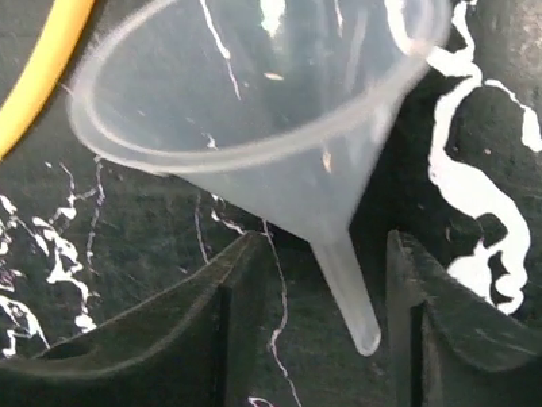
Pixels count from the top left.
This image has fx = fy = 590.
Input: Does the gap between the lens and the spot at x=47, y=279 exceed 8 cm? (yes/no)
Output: yes
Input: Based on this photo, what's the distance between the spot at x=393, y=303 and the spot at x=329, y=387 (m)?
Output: 0.065
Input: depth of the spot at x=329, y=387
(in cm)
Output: 18.3
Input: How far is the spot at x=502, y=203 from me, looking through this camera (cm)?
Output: 13.6
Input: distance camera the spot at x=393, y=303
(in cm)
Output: 12.8
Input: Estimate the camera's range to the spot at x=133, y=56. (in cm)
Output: 12.8
